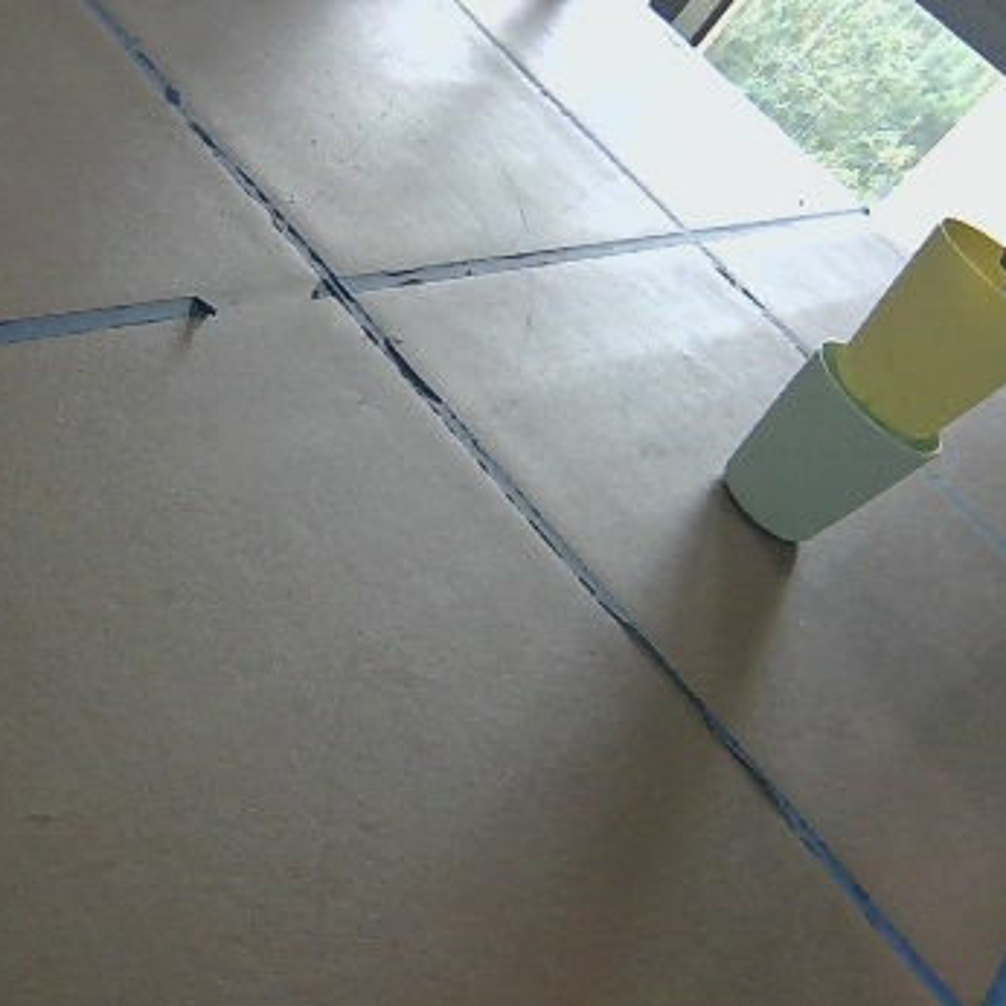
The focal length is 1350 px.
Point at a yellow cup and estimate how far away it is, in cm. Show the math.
Position in the image: (946, 338)
Edge pixels: (893, 284), (992, 391)
Size in the image = √((992 - 893)² + (391 - 284)²) = 146 px
Physical size ≈ 6.3 cm
Depth = focal length × physical size / size in the image = 1350 × 6.3 / 146 = 58.3 cm
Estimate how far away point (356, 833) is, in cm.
40.6
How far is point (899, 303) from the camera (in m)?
0.608
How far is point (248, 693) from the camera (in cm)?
42.1
